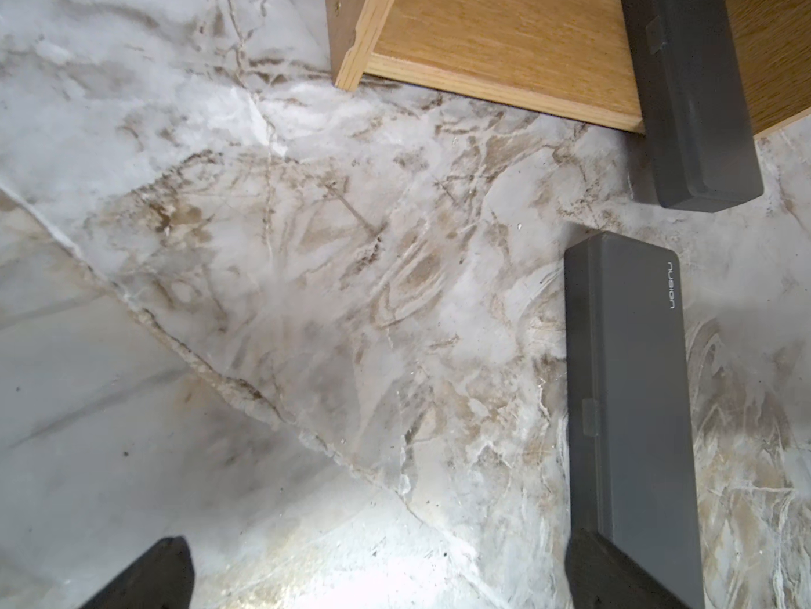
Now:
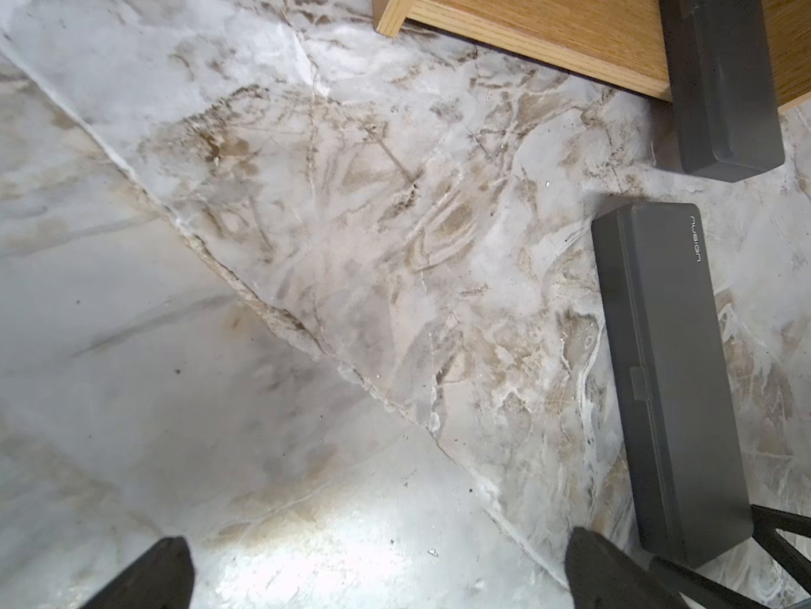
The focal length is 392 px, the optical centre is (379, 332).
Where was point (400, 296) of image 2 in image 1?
[365, 355]
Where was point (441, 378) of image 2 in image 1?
[410, 438]
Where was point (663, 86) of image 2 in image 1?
[636, 120]
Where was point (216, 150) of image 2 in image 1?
[167, 220]
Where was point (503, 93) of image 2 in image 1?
[470, 137]
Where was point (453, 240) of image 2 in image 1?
[420, 292]
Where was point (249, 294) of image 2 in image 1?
[202, 366]
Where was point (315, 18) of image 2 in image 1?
[271, 78]
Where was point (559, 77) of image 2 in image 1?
[528, 117]
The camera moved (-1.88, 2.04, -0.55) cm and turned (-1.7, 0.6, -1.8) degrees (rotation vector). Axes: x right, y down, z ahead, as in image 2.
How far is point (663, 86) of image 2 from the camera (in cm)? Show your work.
Match in image 1: (636, 120)
Lens distortion: small, but non-square pixels can throw off triangulation
Depth by eye ≈ 25.7 cm
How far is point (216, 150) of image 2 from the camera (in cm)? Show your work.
Match in image 1: (167, 220)
Lens distortion: small, but non-square pixels can throw off triangulation
Depth by eye ≈ 16.2 cm
